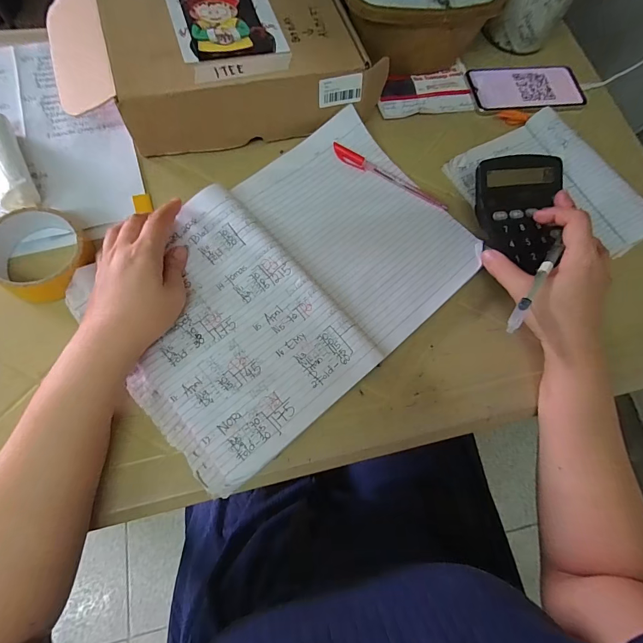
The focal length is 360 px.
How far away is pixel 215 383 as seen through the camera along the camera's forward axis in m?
0.323

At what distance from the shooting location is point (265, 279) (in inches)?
14.03

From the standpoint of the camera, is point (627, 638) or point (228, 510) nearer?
point (627, 638)

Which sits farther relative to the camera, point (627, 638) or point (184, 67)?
point (184, 67)

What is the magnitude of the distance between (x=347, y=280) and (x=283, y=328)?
0.089 meters

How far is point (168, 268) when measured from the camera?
1.076 ft

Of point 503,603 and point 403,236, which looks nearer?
point 503,603

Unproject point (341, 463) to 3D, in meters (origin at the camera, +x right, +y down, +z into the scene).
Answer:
(0.019, 0.132, 0.334)

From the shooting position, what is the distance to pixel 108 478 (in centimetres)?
30.1

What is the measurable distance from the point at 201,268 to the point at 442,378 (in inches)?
10.37

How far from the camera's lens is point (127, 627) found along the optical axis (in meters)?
0.804

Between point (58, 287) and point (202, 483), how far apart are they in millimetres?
221

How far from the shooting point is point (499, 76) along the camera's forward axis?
496 millimetres

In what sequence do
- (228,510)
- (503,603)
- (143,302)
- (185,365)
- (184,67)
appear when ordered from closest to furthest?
(503,603)
(143,302)
(185,365)
(184,67)
(228,510)

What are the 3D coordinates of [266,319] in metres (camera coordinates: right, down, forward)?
(-0.054, -0.002, 0.348)

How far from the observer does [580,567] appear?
1.030 ft

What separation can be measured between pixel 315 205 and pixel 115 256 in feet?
0.693

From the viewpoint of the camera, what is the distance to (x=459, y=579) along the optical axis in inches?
10.32

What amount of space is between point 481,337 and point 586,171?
25.6cm

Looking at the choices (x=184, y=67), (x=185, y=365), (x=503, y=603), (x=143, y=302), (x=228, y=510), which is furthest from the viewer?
(x=228, y=510)

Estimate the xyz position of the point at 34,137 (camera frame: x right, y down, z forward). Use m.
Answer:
(-0.317, -0.203, 0.396)

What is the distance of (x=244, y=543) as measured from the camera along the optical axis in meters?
0.407

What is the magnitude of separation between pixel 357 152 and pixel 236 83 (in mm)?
150
